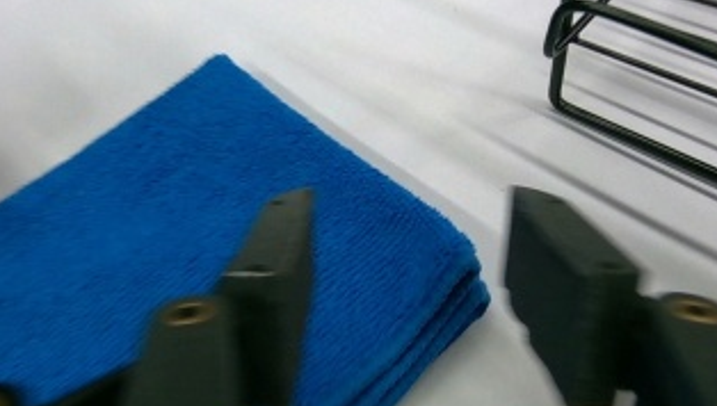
(1) Of point x=412, y=53 and the cloth at x=160, y=252, which one is farther from the camera?
1: point x=412, y=53
2: the cloth at x=160, y=252
Solution: 1
(2) In this picture, how far from the camera is point x=58, y=76?
1: 25.2 cm
2: 55.5 cm
3: 37.4 cm
Solution: 1
(3) In terms of distance to the camera, which is greater: point x=540, y=290 or point x=71, y=131?
1: point x=71, y=131
2: point x=540, y=290
Solution: 1
(4) What's the depth of point x=560, y=299 in this frame?
1: 4.5 cm
2: 2.6 cm
3: 13.4 cm
4: 7.7 cm
Solution: 4
